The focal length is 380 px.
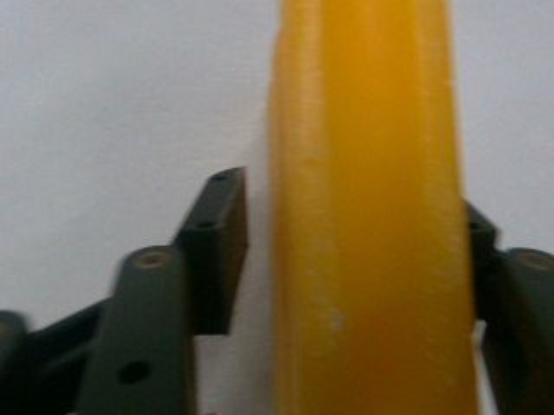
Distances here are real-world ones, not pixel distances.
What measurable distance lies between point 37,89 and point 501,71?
16.7 cm

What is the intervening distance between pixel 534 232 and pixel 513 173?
0.91 inches

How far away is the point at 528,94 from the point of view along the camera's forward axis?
5.53 inches

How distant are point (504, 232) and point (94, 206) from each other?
5.61 inches

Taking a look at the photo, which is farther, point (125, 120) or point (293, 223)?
point (125, 120)

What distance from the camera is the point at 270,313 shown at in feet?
0.404

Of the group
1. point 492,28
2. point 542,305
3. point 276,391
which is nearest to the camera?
point 542,305

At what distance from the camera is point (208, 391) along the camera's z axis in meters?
0.118

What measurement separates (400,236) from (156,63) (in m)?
0.107

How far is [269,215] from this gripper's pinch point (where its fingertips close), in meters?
0.023

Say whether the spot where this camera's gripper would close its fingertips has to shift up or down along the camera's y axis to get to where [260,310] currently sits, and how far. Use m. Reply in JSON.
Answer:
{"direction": "down", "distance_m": 0.032}

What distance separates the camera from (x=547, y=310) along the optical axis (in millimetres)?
59

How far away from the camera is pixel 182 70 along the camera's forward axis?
131 mm

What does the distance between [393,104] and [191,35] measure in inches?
3.74

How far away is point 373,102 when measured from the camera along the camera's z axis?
64mm

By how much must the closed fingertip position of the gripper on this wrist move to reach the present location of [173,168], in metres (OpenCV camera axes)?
(-0.050, -0.015, 0.016)

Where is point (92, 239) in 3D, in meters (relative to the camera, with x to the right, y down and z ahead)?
(-0.058, 0.010, 0.122)

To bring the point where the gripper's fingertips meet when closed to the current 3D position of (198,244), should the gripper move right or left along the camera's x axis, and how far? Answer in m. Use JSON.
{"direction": "left", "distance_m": 0.032}

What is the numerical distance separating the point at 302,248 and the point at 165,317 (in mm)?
25

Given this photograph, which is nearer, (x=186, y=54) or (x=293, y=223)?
(x=293, y=223)

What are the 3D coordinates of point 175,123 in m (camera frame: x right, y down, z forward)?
(-0.034, -0.028, 0.129)

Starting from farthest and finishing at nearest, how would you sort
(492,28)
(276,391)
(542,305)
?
(492,28)
(276,391)
(542,305)

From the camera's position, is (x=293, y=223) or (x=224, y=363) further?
(x=224, y=363)

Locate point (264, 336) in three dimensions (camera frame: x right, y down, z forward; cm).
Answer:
(-0.4, 4.2, 12.2)

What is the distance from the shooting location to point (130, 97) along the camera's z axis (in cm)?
12.8

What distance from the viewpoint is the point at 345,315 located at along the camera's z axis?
0.175 ft

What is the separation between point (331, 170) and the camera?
62 millimetres
